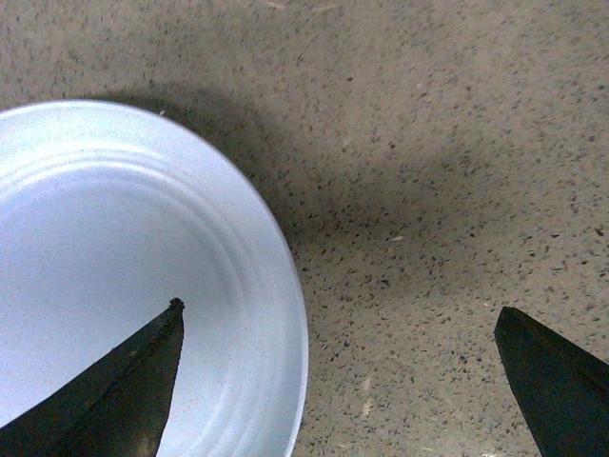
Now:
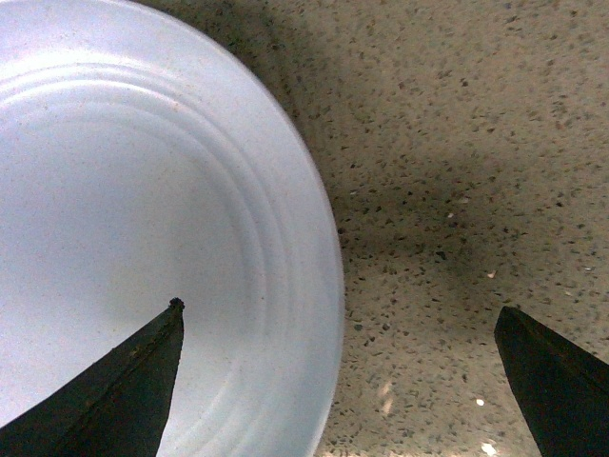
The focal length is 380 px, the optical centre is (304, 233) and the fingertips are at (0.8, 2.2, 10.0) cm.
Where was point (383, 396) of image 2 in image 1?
[349, 401]
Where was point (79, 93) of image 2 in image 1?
[83, 174]
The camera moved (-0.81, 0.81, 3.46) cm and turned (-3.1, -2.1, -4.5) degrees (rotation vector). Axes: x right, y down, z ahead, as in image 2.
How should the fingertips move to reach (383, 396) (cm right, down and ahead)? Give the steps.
In image 1: (349, 401)
Lens distortion: small
Without the rotation = (349, 401) rotated by (3.1, 2.1, 4.5) degrees = (350, 381)
Shift in x = 350 - 383 = -33 px
Pixels from centre = 350 - 304 = 46 px
Depth = (focal length * move right - pixels from centre * move ahead) / shift = (380 * (-0.81) - 46 * 3.46) / (-33) = (-307.8 - 159.16) / (-33) = -466.96 / (-33) = 14.2 cm
Right of the camera = (x - centre x) * depth / focal length = (383 - 304) * 14.2 / 380 = 3.0 cm
Down from the camera = (y - centre y) * depth / focal length = (396 - 233) * 14.2 / 380 = 6.1 cm
From the fingertips = (right, down, depth) - fingertips = (3.0, 6.1, 14.2) - (0.8, 2.2, 10.0) = (2.2, 3.9, 4.2) cm
Between the fingers? no
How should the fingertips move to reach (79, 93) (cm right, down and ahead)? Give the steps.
In image 1: (83, 174)
Lens distortion: small
Without the rotation = (83, 174) rotated by (3.1, 2.1, 4.5) degrees = (105, 138)
Shift in y = 138 - 93 = 45 px
Pixels from centre = 138 - 233 = -95 px
Depth = (focal length * move down - pixels from centre * move ahead) / shift = (380 * 0.81 - (-95) * 3.46) / 45 = (307.8 - (-328.7)) / 45 = 636.5 / 45 = 14.1 cm
Right of the camera = (x - centre x) * depth / focal length = (79 - 304) * 14.1 / 380 = -8.3 cm
Down from the camera = (y - centre y) * depth / focal length = (93 - 233) * 14.1 / 380 = -5.2 cm
From the fingertips = (right, down, depth) - fingertips = (-8.3, -5.2, 14.1) - (0.8, 2.2, 10.0) = (-9.1, -7.4, 4.1) cm
Between the fingers? no
